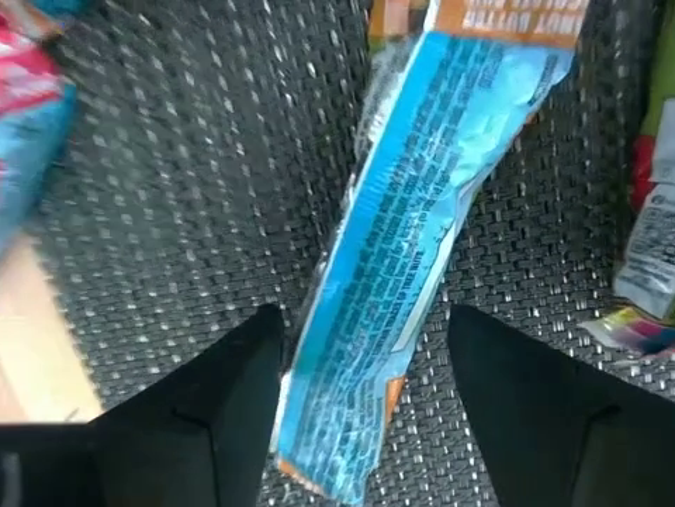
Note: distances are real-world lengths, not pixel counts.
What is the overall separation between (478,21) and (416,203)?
0.03 m

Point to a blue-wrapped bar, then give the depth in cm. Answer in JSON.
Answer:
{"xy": [426, 211], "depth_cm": 8.5}

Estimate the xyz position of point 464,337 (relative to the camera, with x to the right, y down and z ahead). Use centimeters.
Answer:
(2.7, 1.8, 9.7)

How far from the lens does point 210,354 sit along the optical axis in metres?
0.08

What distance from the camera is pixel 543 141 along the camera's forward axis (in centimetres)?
10.2

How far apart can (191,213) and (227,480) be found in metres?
0.07

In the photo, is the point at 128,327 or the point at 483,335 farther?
the point at 128,327

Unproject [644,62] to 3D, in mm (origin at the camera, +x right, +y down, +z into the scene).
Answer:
(64, -40, 95)

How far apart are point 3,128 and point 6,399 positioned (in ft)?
0.31

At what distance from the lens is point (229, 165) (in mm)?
112

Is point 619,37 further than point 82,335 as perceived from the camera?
No

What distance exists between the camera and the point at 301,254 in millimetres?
117

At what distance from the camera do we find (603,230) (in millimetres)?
107

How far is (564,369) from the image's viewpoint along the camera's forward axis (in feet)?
0.24

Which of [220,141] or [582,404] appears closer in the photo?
[582,404]

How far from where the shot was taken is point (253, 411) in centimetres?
7.8

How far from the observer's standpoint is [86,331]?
0.13 meters
